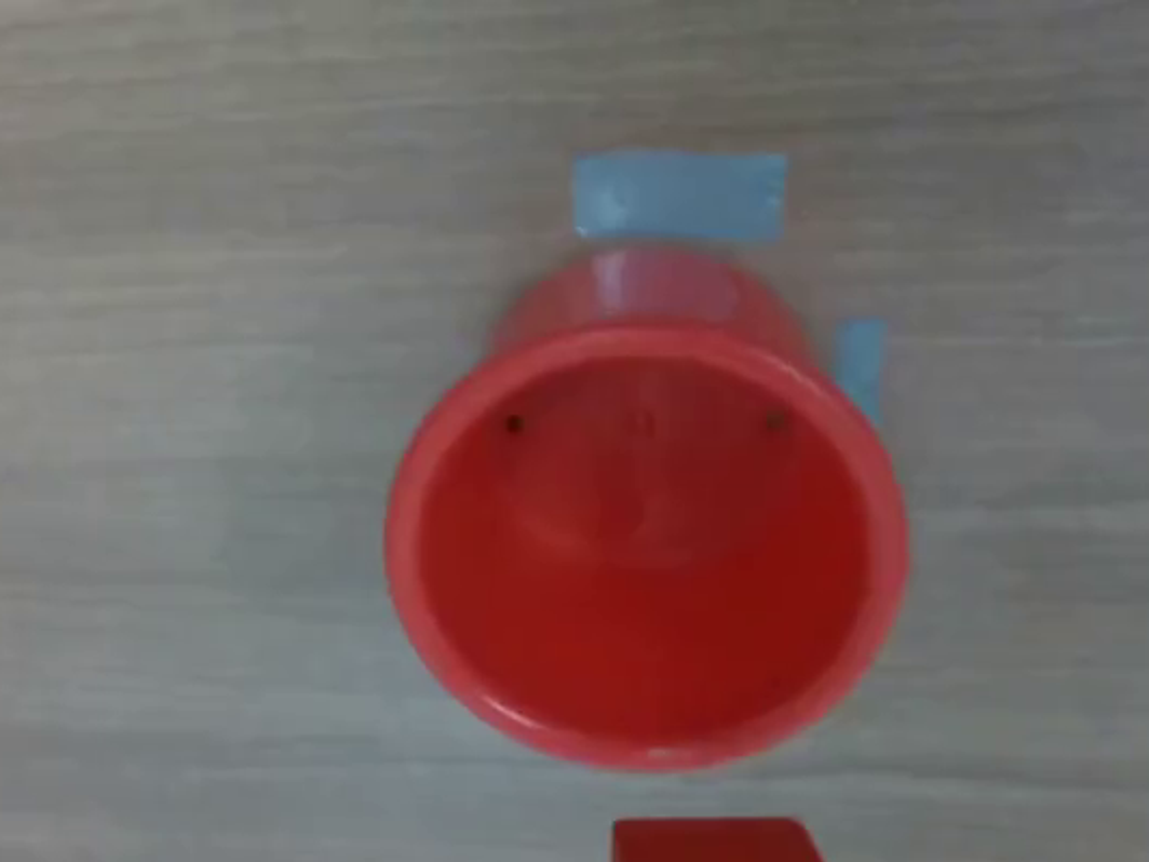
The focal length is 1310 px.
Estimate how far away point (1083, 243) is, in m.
0.277
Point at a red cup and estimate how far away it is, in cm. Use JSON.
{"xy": [646, 556], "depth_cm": 31.3}
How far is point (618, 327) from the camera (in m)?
0.223
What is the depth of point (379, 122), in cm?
28.3
